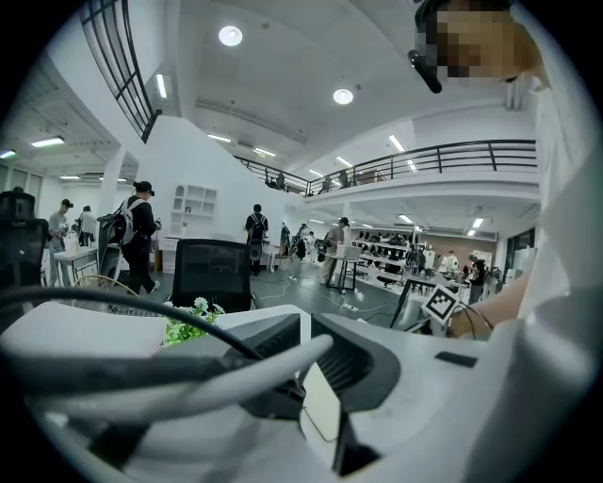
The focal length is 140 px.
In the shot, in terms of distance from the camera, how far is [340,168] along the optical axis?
7601 millimetres

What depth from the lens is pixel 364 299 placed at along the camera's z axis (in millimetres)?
2650

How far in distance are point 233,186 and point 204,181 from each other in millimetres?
692

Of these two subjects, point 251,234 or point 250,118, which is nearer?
point 251,234

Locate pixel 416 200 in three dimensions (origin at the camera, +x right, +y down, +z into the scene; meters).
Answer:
(2.892, -1.066, 2.945)

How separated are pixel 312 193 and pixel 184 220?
5.26 metres

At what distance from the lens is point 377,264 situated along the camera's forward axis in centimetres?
425.7

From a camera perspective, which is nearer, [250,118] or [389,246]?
[389,246]

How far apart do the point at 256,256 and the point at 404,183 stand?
3.90m

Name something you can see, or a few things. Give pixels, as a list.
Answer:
- dark cable (103, 298)

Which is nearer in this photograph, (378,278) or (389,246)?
(389,246)

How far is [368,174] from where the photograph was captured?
3.96 meters

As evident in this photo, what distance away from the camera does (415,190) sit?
8.965 feet

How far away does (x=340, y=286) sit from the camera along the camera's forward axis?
2.95m

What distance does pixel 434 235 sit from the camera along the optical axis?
5273mm

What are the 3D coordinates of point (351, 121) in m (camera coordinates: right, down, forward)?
(1.774, -4.389, 4.043)

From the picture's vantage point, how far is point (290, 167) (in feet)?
25.68

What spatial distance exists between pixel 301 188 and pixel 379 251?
4.57 meters
